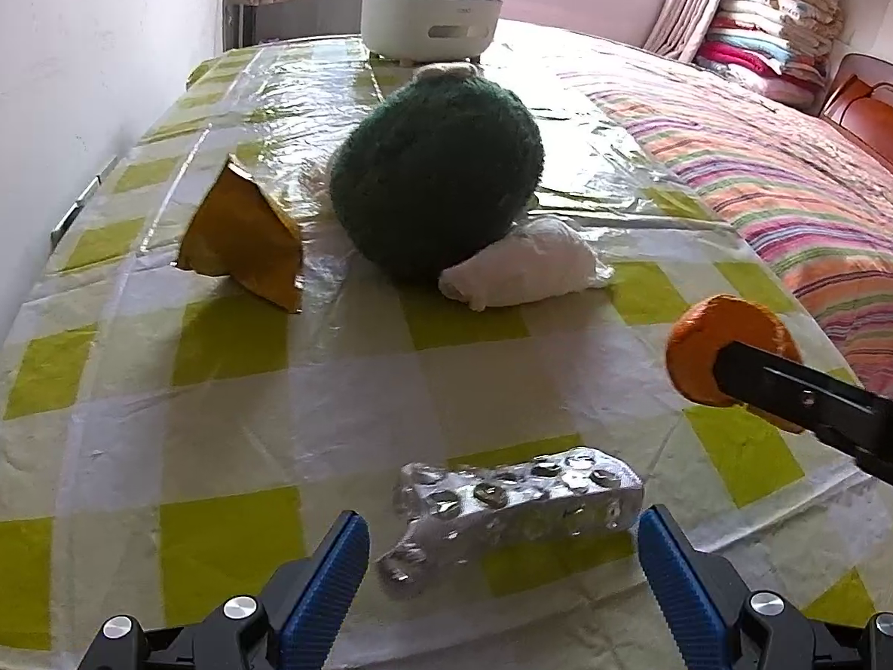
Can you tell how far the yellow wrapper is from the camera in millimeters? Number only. 185
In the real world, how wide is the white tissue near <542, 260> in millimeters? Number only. 37
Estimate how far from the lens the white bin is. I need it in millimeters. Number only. 489
